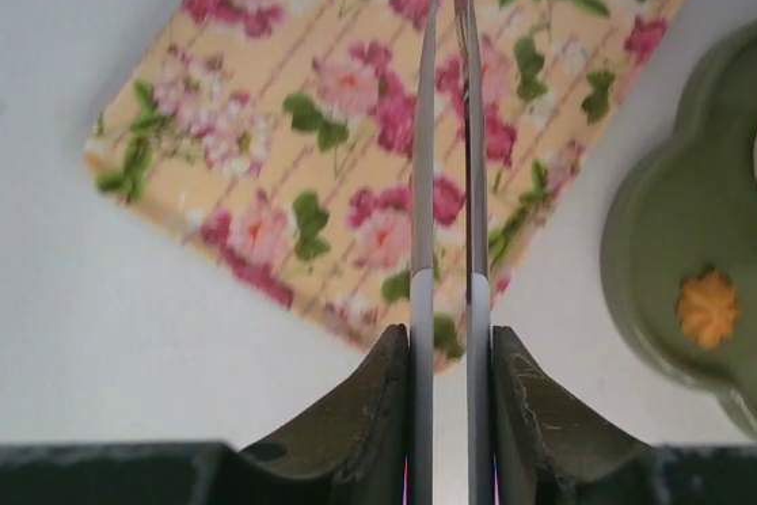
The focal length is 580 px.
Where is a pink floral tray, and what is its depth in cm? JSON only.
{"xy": [288, 118], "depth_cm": 30.3}
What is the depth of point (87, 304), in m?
0.29
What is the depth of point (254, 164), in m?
0.30
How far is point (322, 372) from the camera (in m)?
0.32
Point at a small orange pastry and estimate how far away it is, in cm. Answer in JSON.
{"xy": [708, 308], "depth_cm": 35.2}
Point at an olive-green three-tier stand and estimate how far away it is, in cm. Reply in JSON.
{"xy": [661, 200], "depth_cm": 34.7}
